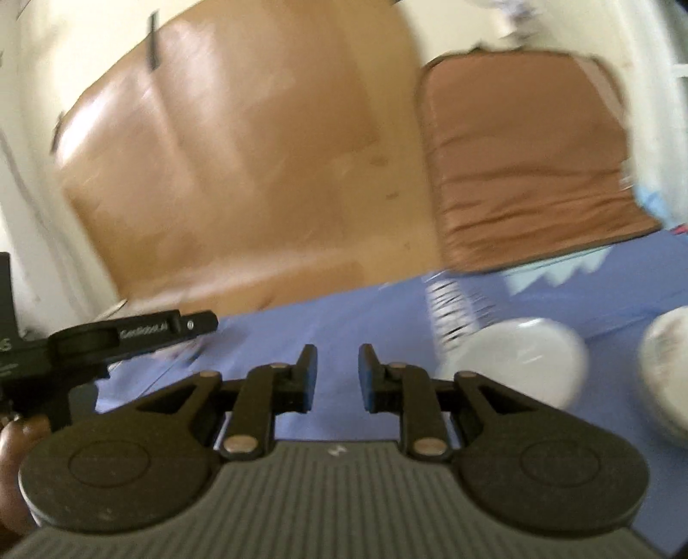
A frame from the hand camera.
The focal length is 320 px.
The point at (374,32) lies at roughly 14.0 in from the camera.
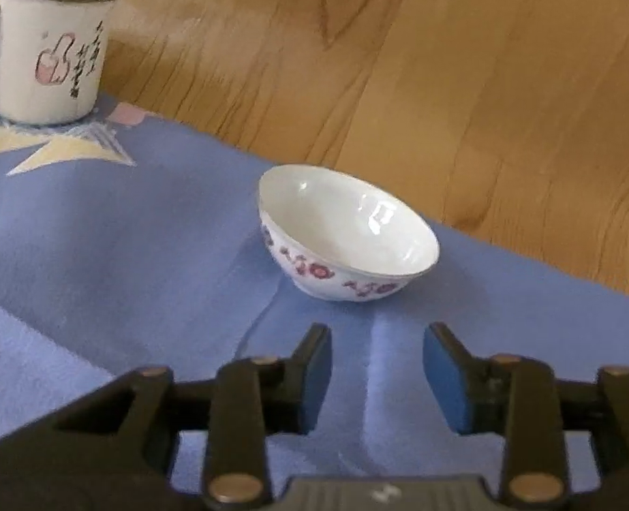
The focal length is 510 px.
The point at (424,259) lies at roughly 9.4 in from the camera.
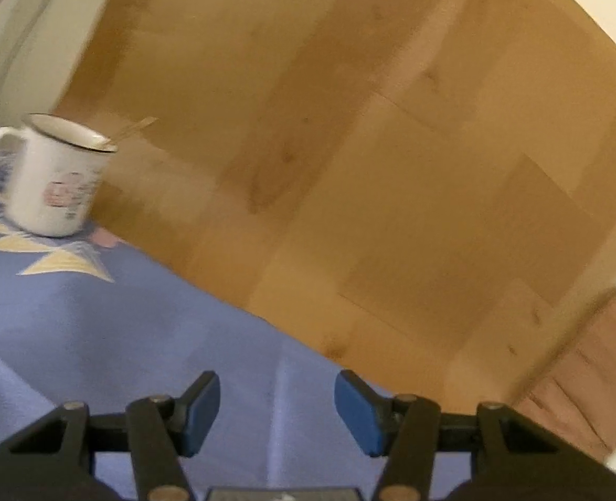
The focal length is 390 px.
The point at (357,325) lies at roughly 17.3 in from the camera.
